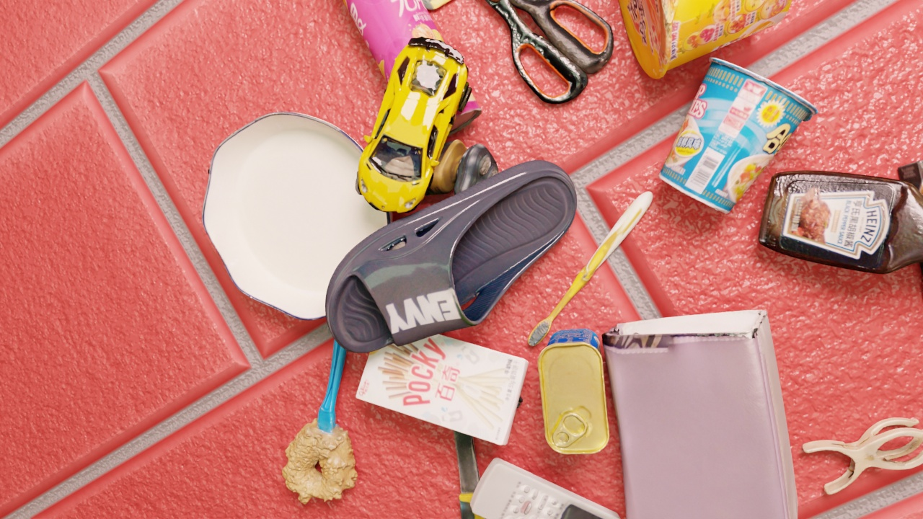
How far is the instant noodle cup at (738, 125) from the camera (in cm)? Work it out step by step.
Edge pixels: (767, 78), (705, 204)
Physical size parallel to the image plane: about 12.2 cm
Size in the image = sqrt((767 - 705)^2 + (204 - 78)^2) = 140 px
Focal length: about 660 px
Distance = focal length * physical size / size in the image = 660 * 12.2 / 140 = 57.5 cm
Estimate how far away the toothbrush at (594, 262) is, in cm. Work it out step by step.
Edge pixels: (650, 191), (529, 345)
Physical size parallel to the image plane: about 19.1 cm
Size in the image = sqrt((650 - 529)^2 + (345 - 191)^2) = 196 px
Distance = focal length * physical size / size in the image = 660 * 19.1 / 196 = 64.3 cm
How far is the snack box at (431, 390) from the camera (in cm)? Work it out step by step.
Edge pixels: (367, 358), (519, 402)
Physical size parallel to the image plane: about 15.6 cm
Size in the image = sqrt((519 - 367)^2 + (402 - 358)^2) = 158 px
Distance = focal length * physical size / size in the image = 660 * 15.6 / 158 = 65.2 cm
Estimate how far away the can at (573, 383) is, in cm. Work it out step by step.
Edge pixels: (568, 329), (579, 453)
Physical size parallel to the image plane: about 11.8 cm
Size in the image = sqrt((579 - 568)^2 + (453 - 329)^2) = 124 px
Distance = focal length * physical size / size in the image = 660 * 11.8 / 124 = 62.8 cm
